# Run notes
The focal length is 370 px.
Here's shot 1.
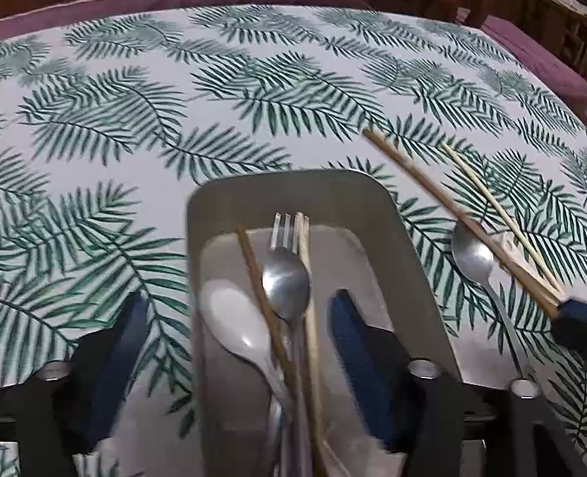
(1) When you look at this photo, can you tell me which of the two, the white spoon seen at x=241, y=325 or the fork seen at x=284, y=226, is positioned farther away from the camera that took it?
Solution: The fork is further.
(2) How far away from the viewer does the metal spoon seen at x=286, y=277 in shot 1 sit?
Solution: Roughly 21.6 cm.
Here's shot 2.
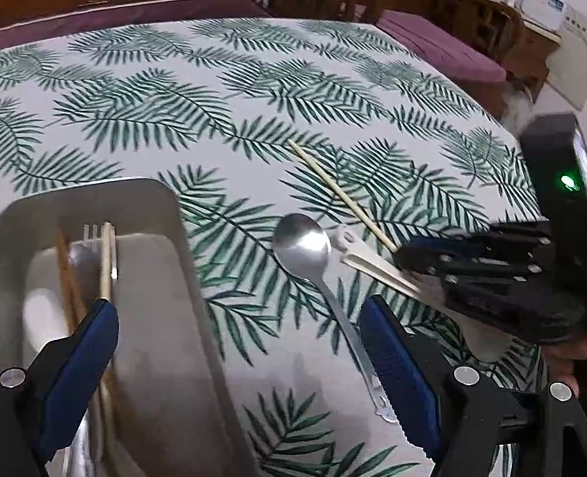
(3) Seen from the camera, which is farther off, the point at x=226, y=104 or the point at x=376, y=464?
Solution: Probably the point at x=226, y=104.
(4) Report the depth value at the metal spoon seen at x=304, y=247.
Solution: Maybe 26.2 cm.
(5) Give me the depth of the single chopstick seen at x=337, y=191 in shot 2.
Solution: The single chopstick seen at x=337, y=191 in shot 2 sits about 32.5 cm away.
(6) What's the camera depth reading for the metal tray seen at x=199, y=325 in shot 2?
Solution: Depth: 22.3 cm.
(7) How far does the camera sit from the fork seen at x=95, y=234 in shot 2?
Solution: It's about 23.2 cm away.
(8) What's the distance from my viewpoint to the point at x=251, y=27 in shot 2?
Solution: 57.3 cm from the camera.
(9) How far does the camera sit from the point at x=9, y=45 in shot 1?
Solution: It's about 41.8 cm away.
